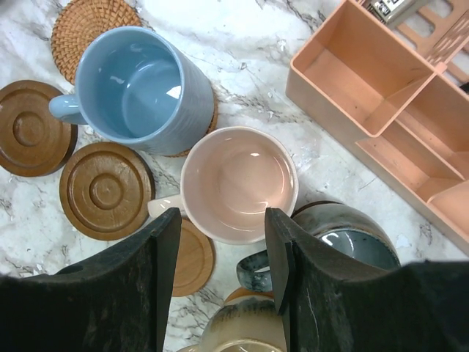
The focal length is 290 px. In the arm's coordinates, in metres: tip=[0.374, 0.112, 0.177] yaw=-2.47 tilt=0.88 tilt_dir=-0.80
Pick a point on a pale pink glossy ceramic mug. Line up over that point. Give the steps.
Pale pink glossy ceramic mug: at (239, 172)
Spot straight below the gripper: (244, 193)
Gap right in the image ≈ -0.005 m
Gap up in the image ≈ 0.022 m
Image right, in the arm's axes = (cos(yaw), sin(yaw)) = (cos(-2.47), sin(-2.47)) = (-0.783, -0.622)
Image up, in the arm's axes = (-sin(yaw), cos(yaw)) = (0.622, -0.783)
Move = gap right × image right + gap up × image up = -0.005 × (-0.783, -0.622) + 0.022 × (0.622, -0.783) = (0.018, -0.014) m
Target = tip + move = (0.374, 0.112) + (0.018, -0.014) = (0.392, 0.098) m
Length of the move = √(0.018² + (-0.014)²) = 0.023 m
Lined up before moving (within 0.02 m)? 0.023 ≥ 0.02, so no
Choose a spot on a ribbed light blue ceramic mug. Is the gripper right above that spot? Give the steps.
Ribbed light blue ceramic mug: at (142, 95)
Spot straight below the gripper: (244, 193)
Gap right in the image ≈ -0.106 m
Gap up in the image ≈ 0.103 m
Image right, in the arm's axes = (cos(yaw), sin(yaw)) = (cos(-2.47), sin(-2.47)) = (-0.783, -0.622)
Image up, in the arm's axes = (-sin(yaw), cos(yaw)) = (0.622, -0.783)
Move = gap right × image right + gap up × image up = -0.106 × (-0.783, -0.622) + 0.103 × (0.622, -0.783) = (0.147, -0.015) m
Target = tip + move = (0.374, 0.112) + (0.147, -0.015) = (0.521, 0.097) m
Length of the move = √(0.147² + (-0.015)²) = 0.148 m
Lined up (within 0.02 m)? 0.148 ≥ 0.02, so no
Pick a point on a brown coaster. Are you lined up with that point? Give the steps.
Brown coaster: at (38, 143)
Spot straight below the gripper: (244, 193)
Gap right in the image ≈ -0.236 m
Gap up in the image ≈ 0.058 m
Image right, in the arm's axes = (cos(yaw), sin(yaw)) = (cos(-2.47), sin(-2.47)) = (-0.783, -0.622)
Image up, in the arm's axes = (-sin(yaw), cos(yaw)) = (0.622, -0.783)
Move = gap right × image right + gap up × image up = -0.236 × (-0.783, -0.622) + 0.058 × (0.622, -0.783) = (0.221, 0.101) m
Target = tip + move = (0.374, 0.112) + (0.221, 0.101) = (0.595, 0.213) m
Length of the move = √(0.221² + 0.101²) = 0.243 m
Lined up (within 0.02 m)? 0.243 ≥ 0.02, so no
